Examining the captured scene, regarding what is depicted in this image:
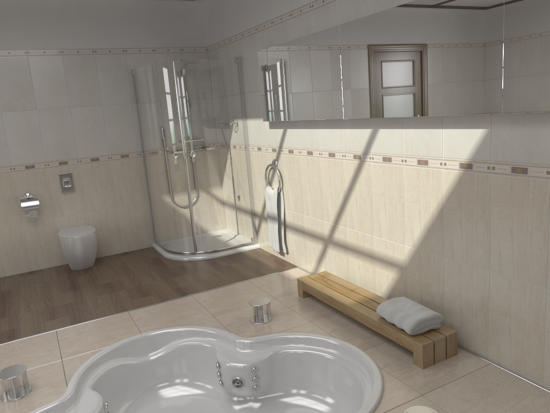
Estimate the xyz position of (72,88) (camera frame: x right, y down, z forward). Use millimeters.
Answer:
(-2015, -1172, 4734)

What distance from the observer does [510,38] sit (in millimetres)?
2057

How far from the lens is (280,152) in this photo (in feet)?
13.9

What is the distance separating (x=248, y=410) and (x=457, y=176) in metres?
1.84

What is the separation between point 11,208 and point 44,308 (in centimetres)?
138

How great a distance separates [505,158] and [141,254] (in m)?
3.86

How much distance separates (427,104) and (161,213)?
10.2 feet

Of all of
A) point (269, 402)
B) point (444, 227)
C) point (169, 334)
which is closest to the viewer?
point (444, 227)

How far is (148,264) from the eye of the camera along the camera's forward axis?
15.5 feet

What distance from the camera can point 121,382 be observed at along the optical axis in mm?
2999

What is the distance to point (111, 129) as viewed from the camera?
4.96m

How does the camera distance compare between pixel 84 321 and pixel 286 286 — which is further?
pixel 286 286

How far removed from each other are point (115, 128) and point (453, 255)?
3.70m

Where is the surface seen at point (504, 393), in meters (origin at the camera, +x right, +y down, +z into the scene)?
(1.09, 0.89, 2.26)

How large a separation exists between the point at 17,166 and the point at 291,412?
3515mm

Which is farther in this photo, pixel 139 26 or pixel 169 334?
pixel 139 26

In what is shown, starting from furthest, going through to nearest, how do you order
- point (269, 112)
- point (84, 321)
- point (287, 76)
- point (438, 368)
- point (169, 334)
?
point (269, 112)
point (287, 76)
point (84, 321)
point (169, 334)
point (438, 368)

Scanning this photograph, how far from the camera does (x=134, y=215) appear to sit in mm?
5200

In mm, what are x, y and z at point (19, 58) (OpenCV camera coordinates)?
(-2405, -1394, 4486)

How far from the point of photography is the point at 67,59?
15.3 ft

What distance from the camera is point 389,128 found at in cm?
294

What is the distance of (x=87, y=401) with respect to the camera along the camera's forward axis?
256 centimetres
